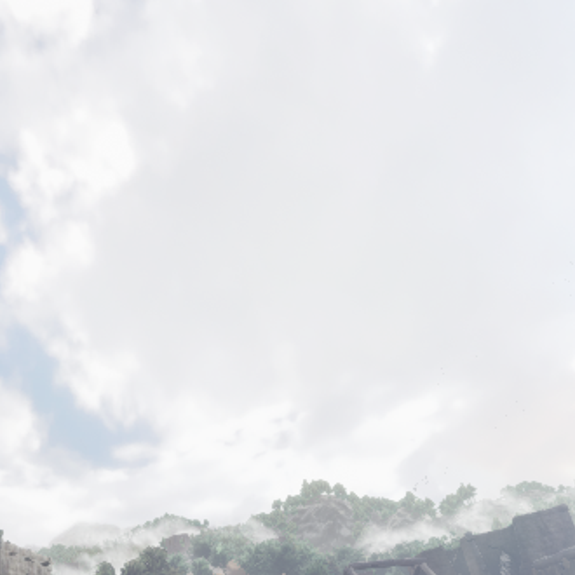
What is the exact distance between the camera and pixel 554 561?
24.3m

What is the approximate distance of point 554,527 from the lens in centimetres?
3520

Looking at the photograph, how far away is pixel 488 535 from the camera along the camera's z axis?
39.8 metres

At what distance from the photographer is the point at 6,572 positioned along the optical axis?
2546 cm

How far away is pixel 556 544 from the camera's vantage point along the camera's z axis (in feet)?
113
